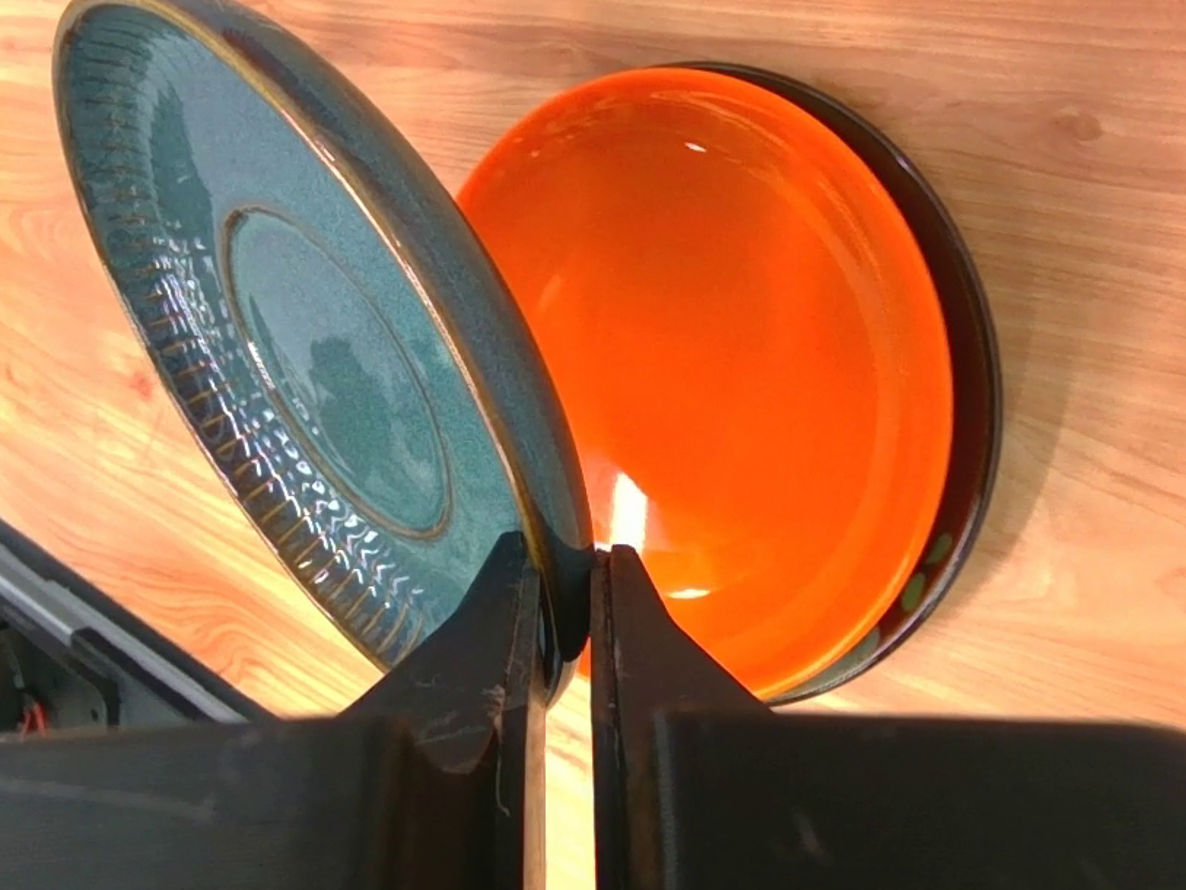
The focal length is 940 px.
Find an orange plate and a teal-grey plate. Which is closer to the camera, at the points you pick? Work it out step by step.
Orange plate: pixel (699, 245), depth ≈ 22.5 cm
Teal-grey plate: pixel (317, 299), depth ≈ 16.8 cm
Depths: 16.8 < 22.5
Answer: teal-grey plate
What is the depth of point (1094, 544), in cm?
20.0
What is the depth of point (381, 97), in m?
0.304
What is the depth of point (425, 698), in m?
0.085
